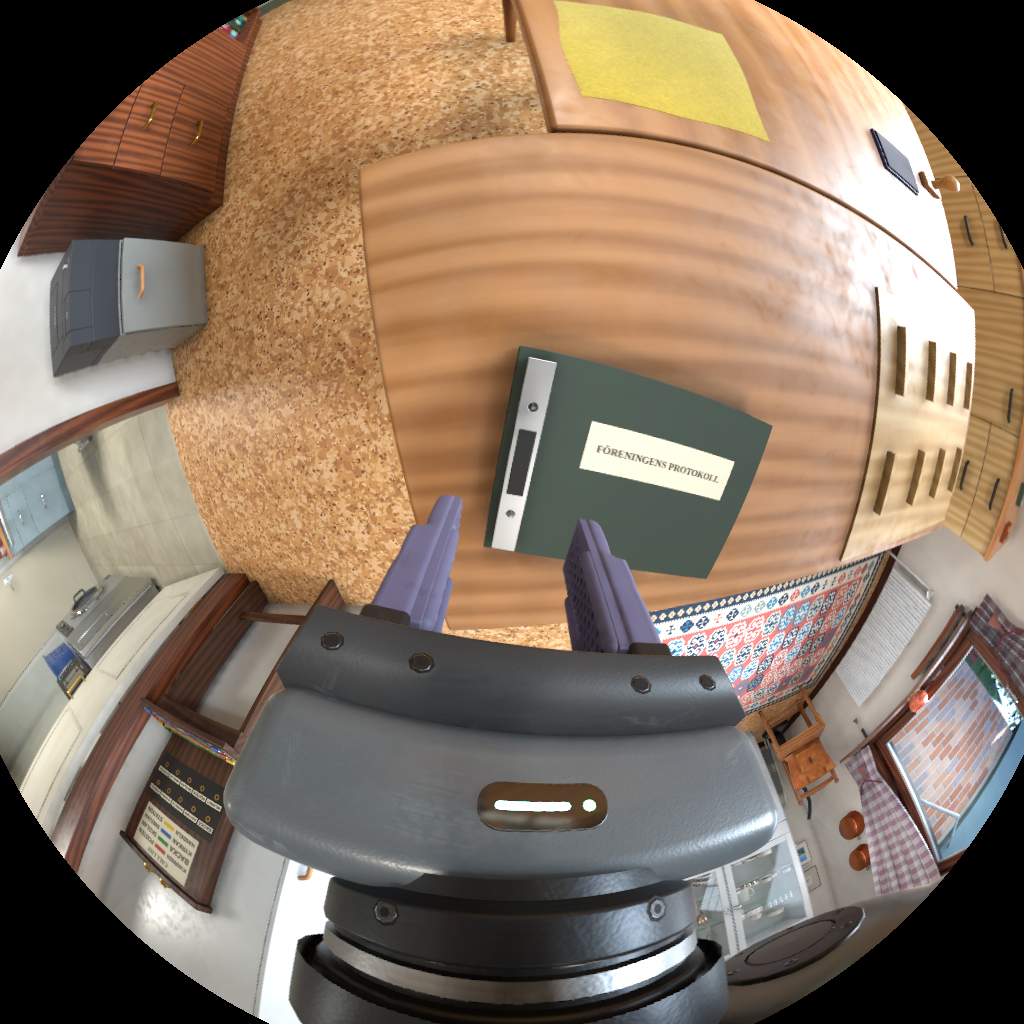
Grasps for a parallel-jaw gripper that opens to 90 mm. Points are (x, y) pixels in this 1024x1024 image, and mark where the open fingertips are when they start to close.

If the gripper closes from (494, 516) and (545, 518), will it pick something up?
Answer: No

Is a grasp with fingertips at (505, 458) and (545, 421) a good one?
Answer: No

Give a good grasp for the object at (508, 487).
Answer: [[492, 454], [548, 464]]

